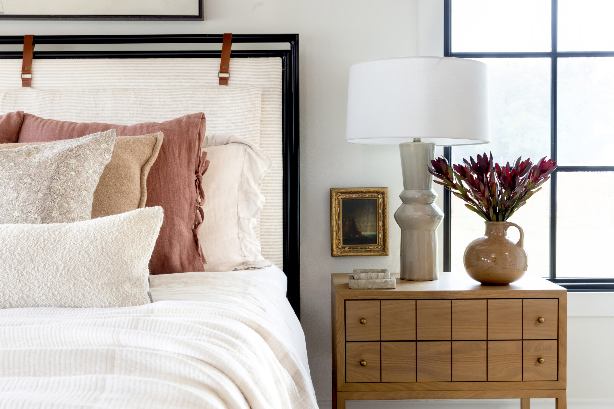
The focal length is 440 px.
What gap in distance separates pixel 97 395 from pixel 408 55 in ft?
5.83

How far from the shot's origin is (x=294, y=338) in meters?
1.17

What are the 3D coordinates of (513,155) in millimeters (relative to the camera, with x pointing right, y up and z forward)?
(940, 224, 2010)

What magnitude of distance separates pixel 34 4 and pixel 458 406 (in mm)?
2455

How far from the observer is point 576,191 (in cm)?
202

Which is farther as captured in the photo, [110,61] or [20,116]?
[110,61]

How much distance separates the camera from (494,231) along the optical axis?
59.6 inches

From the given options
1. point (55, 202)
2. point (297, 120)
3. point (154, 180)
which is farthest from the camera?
point (297, 120)

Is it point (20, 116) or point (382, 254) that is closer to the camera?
point (20, 116)

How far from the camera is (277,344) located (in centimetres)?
89

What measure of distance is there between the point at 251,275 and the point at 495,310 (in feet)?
2.61

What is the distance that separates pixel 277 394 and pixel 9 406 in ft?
1.33

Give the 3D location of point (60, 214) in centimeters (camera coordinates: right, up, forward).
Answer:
(-57, -2, 102)

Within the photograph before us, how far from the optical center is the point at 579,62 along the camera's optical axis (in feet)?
6.60

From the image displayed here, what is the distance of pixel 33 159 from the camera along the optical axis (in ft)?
3.50

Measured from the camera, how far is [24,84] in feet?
5.75

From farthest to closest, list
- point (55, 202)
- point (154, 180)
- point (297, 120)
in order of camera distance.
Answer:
point (297, 120), point (154, 180), point (55, 202)

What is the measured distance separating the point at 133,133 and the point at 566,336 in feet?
5.09

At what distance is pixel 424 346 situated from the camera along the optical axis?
1.44 m

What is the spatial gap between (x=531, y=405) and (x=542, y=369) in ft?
1.95

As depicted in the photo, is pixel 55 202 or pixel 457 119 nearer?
pixel 55 202

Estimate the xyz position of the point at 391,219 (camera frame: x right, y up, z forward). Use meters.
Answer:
(0.36, -0.07, 1.91)

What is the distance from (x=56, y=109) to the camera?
170 centimetres
